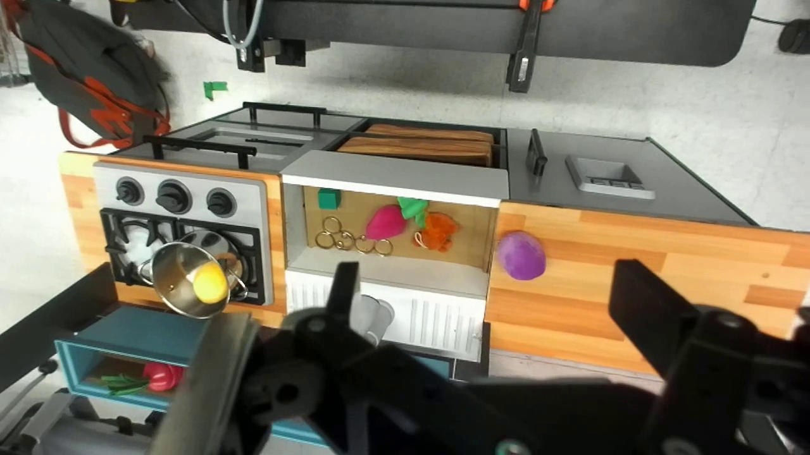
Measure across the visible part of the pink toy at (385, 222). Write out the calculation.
True size: about 6.6 cm
Opposite edges: (366, 230), (402, 216)
Size in the image = sqrt((402 - 366)^2 + (230 - 216)^2) = 39 px
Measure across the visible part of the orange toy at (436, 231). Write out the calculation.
True size: about 6.4 cm
Opposite edges: (429, 249), (444, 214)
Size in the image = sqrt((444 - 429)^2 + (249 - 214)^2) = 38 px
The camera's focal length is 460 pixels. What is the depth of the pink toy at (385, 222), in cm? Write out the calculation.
Distance = focal length * true size / size in the image = 460 * 6.6 / 39 = 77.8 cm
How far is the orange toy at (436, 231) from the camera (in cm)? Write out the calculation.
Distance = focal length * true size / size in the image = 460 * 6.4 / 38 = 77.5 cm
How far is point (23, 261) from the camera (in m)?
1.74
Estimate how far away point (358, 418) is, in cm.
9.7
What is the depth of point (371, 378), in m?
0.09
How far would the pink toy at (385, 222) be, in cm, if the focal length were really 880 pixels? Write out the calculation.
Distance = focal length * true size / size in the image = 880 * 6.6 / 39 = 148.9 cm
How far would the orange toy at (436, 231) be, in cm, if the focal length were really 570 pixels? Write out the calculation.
Distance = focal length * true size / size in the image = 570 * 6.4 / 38 = 96.0 cm
